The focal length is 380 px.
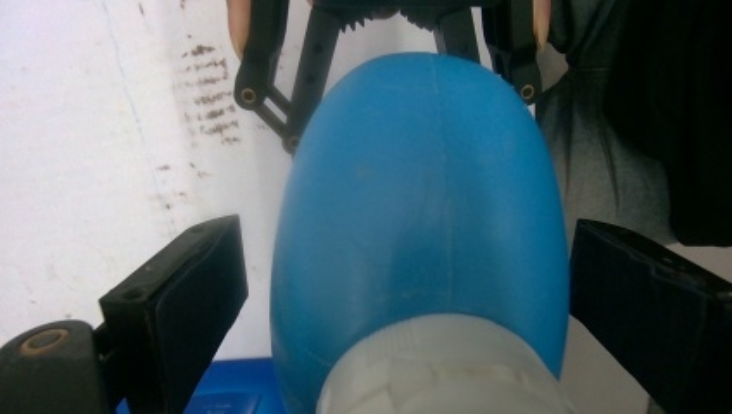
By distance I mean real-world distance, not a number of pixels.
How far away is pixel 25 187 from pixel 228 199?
166mm

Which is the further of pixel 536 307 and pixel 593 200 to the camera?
pixel 593 200

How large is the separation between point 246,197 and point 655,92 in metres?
0.38

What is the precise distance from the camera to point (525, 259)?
0.230ft

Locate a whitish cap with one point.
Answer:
(441, 376)

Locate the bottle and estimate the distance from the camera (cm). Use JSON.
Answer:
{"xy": [422, 199], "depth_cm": 7.0}

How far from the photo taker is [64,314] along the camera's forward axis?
1.100 ft

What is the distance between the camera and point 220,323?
86 millimetres

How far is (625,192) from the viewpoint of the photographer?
0.40 m

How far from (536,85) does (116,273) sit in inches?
13.80

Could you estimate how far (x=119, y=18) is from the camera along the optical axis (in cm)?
26.4

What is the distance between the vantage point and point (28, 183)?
30.0 cm

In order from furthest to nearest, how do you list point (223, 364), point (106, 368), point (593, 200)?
point (593, 200)
point (223, 364)
point (106, 368)

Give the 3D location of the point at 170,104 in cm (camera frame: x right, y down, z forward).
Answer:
(-14.8, -7.8, 28.0)

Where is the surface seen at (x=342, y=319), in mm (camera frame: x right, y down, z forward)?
(-5, 25, 84)

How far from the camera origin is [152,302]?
6.3 centimetres

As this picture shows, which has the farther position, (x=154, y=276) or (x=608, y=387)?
(x=608, y=387)

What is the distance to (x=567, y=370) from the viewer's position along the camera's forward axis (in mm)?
1169

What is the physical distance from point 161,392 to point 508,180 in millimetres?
74
